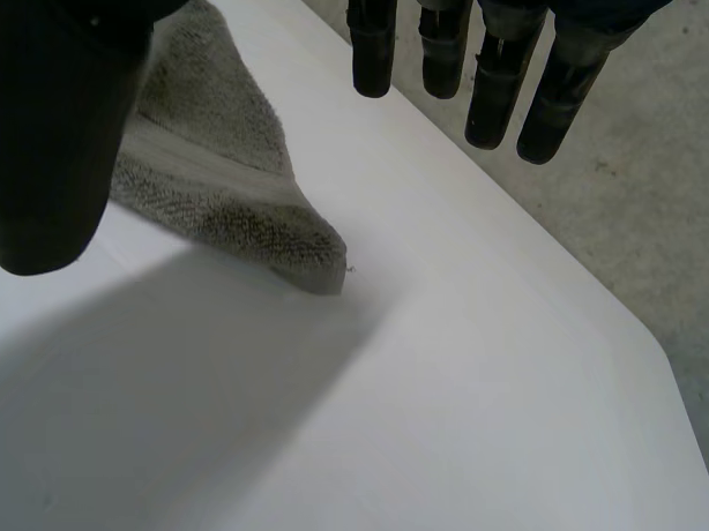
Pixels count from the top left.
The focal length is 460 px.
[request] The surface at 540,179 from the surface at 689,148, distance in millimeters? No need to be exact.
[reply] 167 millimetres
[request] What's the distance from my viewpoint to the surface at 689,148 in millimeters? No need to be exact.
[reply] 531 millimetres
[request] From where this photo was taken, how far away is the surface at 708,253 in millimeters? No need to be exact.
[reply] 564 millimetres
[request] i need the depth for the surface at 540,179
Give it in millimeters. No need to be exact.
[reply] 610 millimetres
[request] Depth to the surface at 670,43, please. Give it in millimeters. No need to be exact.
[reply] 503 millimetres
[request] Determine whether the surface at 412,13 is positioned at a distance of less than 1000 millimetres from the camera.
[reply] Yes
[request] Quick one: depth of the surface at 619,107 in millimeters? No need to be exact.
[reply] 544 millimetres
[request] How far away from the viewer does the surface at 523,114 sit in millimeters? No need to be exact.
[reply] 588 millimetres
